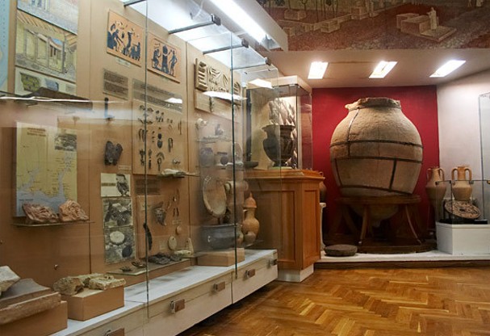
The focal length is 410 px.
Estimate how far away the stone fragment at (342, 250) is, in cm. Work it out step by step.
Edges: (324, 250), (357, 250)
True span ≈ 37.0 cm
Apparent span = 357 - 324 = 33 px
Distance = focal length × true span / apparent span = 410 × 37.0 / 33 = 459.7 cm
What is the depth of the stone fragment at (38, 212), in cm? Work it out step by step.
Edges: (23, 212), (58, 216)
True span ≈ 14.7 cm
Apparent span = √((58 - 23)² + (216 - 212)²) = 35 px
Distance = focal length × true span / apparent span = 410 × 14.7 / 35 = 172.2 cm
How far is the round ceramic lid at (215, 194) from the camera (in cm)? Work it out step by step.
Edges: (211, 176), (216, 217)
True span ≈ 30.4 cm
Apparent span = √((216 - 211)² + (217 - 176)²) = 41 px
Distance = focal length × true span / apparent span = 410 × 30.4 / 41 = 304.0 cm
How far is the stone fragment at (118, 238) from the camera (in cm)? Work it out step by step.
Edges: (109, 237), (125, 237)
True span ≈ 8.6 cm
Apparent span = 125 - 109 = 16 px
Distance = focal length × true span / apparent span = 410 × 8.6 / 16 = 220.4 cm
